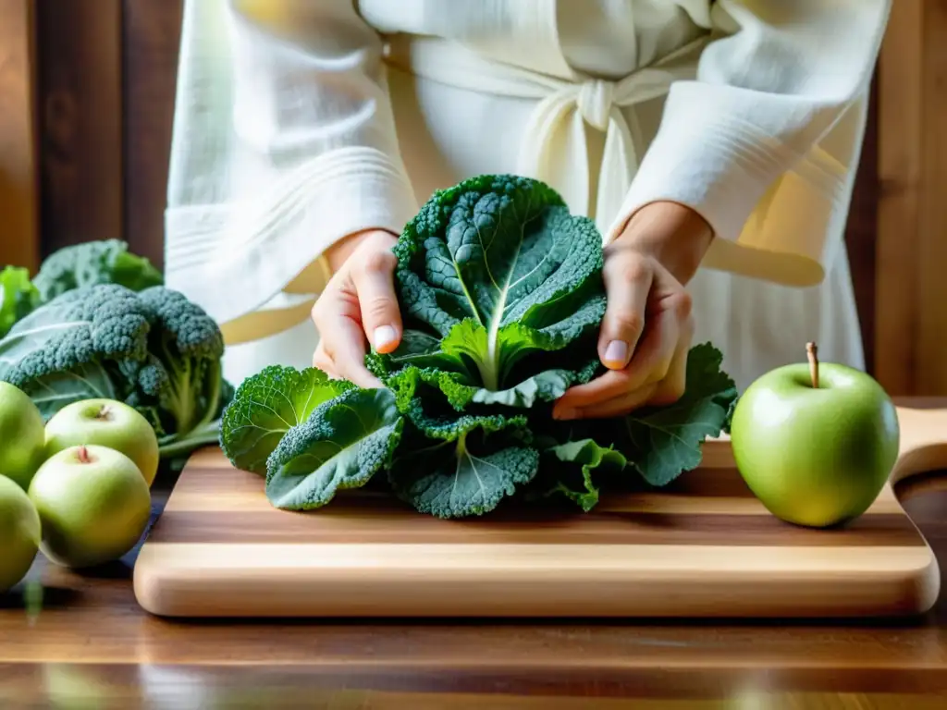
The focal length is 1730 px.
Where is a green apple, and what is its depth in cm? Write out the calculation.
Pixel: (816, 442)
Edges: (742, 395), (883, 485)
Apparent span = √((883 − 742)² + (485 − 395)²) = 167 px
Physical span ≈ 8.2 cm
Depth = focal length × physical span ÷ apparent span = 1730 × 8.2 ÷ 167 = 84.9 cm
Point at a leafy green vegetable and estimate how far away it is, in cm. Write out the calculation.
Pixel: (474, 376)
Edges: (221, 440), (709, 346)
Apparent span = √((709 − 221)² + (440 − 346)²) = 497 px
Physical span ≈ 25.9 cm
Depth = focal length × physical span ÷ apparent span = 1730 × 25.9 ÷ 497 = 90.2 cm
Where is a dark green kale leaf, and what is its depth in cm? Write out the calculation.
Pixel: (497, 281)
Edges: (383, 364), (582, 217)
Apparent span = √((582 − 383)² + (364 − 217)²) = 247 px
Physical span ≈ 13.2 cm
Depth = focal length × physical span ÷ apparent span = 1730 × 13.2 ÷ 247 = 92.5 cm
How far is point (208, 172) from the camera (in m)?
1.154
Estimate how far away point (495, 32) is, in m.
1.069
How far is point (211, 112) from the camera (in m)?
1.155
